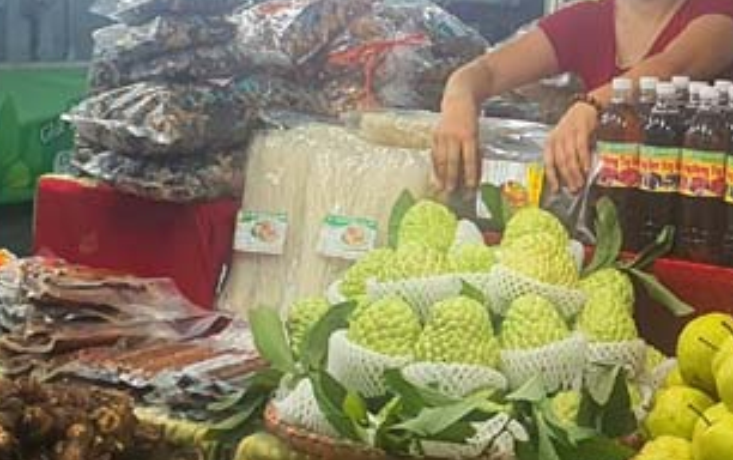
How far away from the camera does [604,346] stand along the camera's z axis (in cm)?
265

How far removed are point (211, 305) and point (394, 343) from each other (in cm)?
147

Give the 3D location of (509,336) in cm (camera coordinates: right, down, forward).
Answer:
(24, 18, 264)

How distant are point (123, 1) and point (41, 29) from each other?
6.90 meters

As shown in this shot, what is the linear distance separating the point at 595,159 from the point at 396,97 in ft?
3.44

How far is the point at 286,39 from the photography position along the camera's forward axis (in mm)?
4151

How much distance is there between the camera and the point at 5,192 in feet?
30.8

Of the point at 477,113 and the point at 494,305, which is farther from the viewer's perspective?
the point at 477,113

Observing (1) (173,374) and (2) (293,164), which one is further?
(2) (293,164)

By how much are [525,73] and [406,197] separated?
3.31 feet

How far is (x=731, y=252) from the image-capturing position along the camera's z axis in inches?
112

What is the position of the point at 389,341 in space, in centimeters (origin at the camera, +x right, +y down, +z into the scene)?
(4, 18, 264)

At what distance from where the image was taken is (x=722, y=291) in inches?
110

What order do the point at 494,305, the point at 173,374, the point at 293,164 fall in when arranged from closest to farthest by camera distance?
the point at 494,305, the point at 173,374, the point at 293,164

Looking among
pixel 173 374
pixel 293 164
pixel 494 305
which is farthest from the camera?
pixel 293 164

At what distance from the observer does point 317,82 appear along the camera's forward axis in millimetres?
4214

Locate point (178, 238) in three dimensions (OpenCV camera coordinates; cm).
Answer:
(-48, 2, 406)

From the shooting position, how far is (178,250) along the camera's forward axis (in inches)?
160

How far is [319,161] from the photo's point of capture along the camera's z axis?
3.83m

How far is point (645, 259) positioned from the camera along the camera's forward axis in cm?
286

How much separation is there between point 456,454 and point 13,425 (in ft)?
2.61

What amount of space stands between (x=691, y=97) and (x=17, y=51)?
8.50m

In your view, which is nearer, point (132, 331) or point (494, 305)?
point (494, 305)
